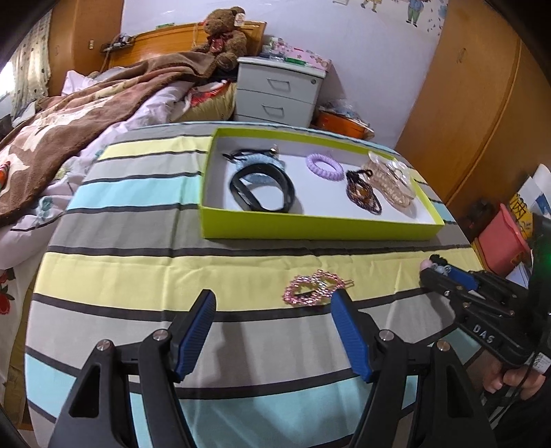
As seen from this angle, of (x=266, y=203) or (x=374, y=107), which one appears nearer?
(x=266, y=203)

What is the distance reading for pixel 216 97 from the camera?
0.779 meters

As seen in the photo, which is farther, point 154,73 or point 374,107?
point 374,107

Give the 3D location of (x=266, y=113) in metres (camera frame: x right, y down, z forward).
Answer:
(-0.031, -0.599, 0.903)

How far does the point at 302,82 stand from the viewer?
2.462 ft

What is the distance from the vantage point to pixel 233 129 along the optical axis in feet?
0.779

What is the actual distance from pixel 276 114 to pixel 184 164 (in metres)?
0.849

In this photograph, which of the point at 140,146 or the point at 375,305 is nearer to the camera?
the point at 375,305

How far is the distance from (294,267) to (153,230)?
0.408 ft

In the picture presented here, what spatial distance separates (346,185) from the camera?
0.252 metres

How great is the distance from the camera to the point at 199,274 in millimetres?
147

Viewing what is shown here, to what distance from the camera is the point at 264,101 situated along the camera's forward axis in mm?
854

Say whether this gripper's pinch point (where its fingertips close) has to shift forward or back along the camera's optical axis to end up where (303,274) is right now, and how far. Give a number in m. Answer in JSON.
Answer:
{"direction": "forward", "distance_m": 0.034}

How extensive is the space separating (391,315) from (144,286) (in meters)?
0.199

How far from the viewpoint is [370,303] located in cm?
15.8

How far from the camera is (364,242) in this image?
0.652ft

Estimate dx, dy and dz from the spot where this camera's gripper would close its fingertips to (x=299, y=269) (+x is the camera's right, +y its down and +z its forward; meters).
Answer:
(0.022, -0.009, 0.036)

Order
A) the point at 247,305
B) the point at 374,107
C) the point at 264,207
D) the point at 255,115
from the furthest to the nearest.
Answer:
the point at 374,107 → the point at 255,115 → the point at 264,207 → the point at 247,305

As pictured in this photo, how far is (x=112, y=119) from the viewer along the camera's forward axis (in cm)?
43.1

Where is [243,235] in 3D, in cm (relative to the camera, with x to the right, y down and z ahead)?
(-2.3, -0.1, 16.9)

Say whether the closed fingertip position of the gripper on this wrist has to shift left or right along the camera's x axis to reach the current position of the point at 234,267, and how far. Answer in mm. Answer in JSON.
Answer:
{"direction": "left", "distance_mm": 28}

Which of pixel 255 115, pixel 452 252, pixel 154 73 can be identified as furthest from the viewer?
pixel 255 115

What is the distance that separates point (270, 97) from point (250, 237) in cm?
92.7

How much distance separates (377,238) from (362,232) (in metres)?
0.029

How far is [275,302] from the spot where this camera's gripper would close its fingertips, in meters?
0.020

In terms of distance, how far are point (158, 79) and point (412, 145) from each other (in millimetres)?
1319

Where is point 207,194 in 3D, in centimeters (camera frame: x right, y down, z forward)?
(-6.0, -3.9, 18.6)
